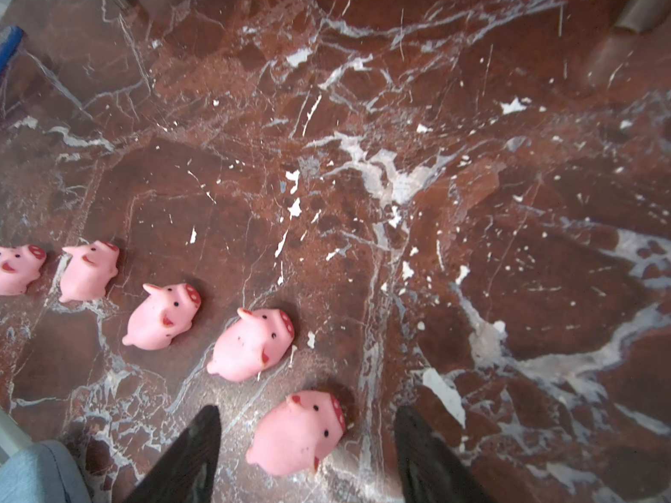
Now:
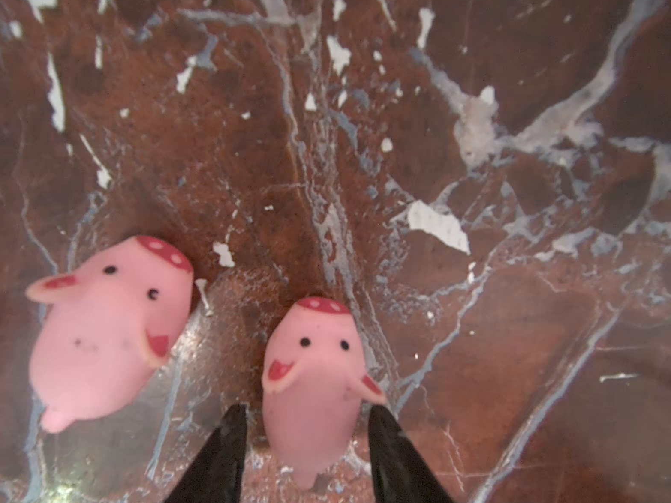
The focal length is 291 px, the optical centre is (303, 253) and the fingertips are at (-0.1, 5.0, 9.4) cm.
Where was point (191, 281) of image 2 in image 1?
[291, 342]
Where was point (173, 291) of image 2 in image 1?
[282, 339]
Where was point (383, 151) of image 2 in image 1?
[418, 328]
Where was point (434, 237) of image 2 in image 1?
[438, 399]
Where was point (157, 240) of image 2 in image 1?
[286, 316]
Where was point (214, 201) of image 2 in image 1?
[318, 311]
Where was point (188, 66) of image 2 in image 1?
[334, 251]
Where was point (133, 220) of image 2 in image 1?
[282, 303]
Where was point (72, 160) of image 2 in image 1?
[273, 269]
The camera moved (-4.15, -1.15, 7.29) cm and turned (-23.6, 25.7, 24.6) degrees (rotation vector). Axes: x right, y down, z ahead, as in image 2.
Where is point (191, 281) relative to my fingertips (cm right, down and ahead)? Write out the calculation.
In image 1: (291, 342)
Lens distortion: small, but non-square pixels can throw off triangulation
Depth ≈ 8.5 cm
Right of the camera = (x - centre x) × depth / focal length = (191 - 303) × 8.5 / 291 = -3.3 cm
Down from the camera = (y - centre y) × depth / focal length = (281 - 253) × 8.5 / 291 = 0.8 cm
From the fingertips = (right, down, depth) - fingertips = (-3.3, 0.8, 8.5) - (-0.1, 5.0, 9.4) = (-3.2, -4.2, -0.9) cm
Would the fingertips close on that exact spot? no
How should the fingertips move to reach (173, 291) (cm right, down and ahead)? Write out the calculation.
In image 1: (282, 339)
Lens distortion: small, but non-square pixels can throw off triangulation
Depth ≈ 7.8 cm
Right of the camera = (x - centre x) × depth / focal length = (173 - 303) × 7.8 / 291 = -3.5 cm
Down from the camera = (y - centre y) × depth / focal length = (291 - 253) × 7.8 / 291 = 1.0 cm
From the fingertips = (right, down, depth) - fingertips = (-3.5, 1.0, 7.8) - (-0.1, 5.0, 9.4) = (-3.4, -4.0, -1.6) cm
Would the fingertips close on that exact spot? no
